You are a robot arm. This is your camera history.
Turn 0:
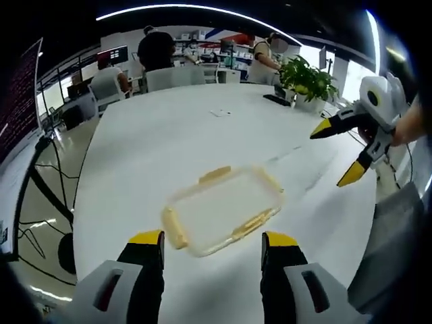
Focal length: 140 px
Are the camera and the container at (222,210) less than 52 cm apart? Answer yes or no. Yes.
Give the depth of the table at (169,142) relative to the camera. 34.1 cm.
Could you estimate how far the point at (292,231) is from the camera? 18.2 cm.
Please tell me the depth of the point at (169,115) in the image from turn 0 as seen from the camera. 47.0 cm.
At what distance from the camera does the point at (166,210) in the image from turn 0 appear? 20.5 cm.
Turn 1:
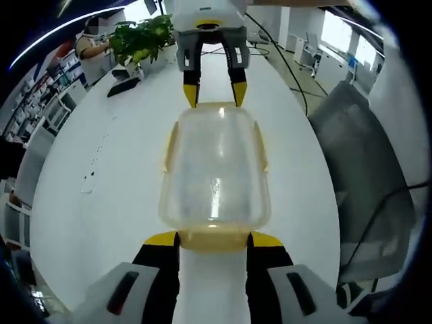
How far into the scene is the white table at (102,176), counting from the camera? 27.2 cm.
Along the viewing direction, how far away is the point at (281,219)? 21.1 cm.
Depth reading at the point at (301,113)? 33.2 cm.
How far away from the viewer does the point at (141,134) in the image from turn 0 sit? 37.0 cm.
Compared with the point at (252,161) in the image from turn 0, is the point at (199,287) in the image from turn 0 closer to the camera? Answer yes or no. Yes.
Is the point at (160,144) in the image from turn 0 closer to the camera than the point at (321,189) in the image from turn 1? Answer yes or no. No.
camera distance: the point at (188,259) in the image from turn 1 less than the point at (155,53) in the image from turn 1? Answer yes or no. Yes.
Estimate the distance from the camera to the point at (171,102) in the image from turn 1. 37.5 cm.
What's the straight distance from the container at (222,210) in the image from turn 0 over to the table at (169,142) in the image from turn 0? 22.3 cm.
